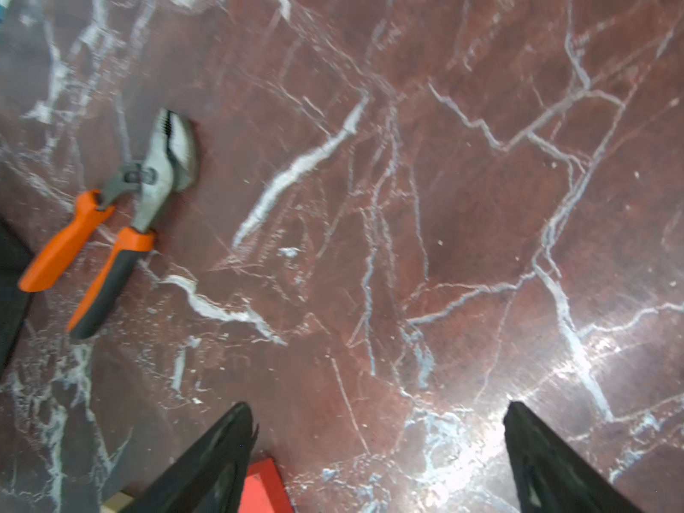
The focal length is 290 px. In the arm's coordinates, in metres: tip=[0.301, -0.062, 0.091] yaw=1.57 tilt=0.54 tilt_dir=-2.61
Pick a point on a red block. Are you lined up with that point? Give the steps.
Red block: at (270, 492)
Spot straight below the gripper: (418, 342)
Error right in the image: about -0.097 m
Error up in the image: about -0.101 m
Image right, in the arm's axes = (cos(yaw), sin(yaw)) = (cos(1.57), sin(1.57)) = (0.001, 1.000)
Image up, in the arm's axes = (-sin(yaw), cos(yaw)) = (-1.000, 0.001)
Move = error right * image right + error up * image up = -0.097 * (0.001, 1.000) + (-0.101) * (-1.000, 0.001) = (0.101, -0.097) m
Target = tip + move = (0.301, -0.062) + (0.101, -0.097) = (0.402, -0.159) m
Length of the move = sqrt(0.101^2 + (-0.097)^2) = 0.140 m
Lined up (within 0.02 m)? 0.140 >= 0.02, so no
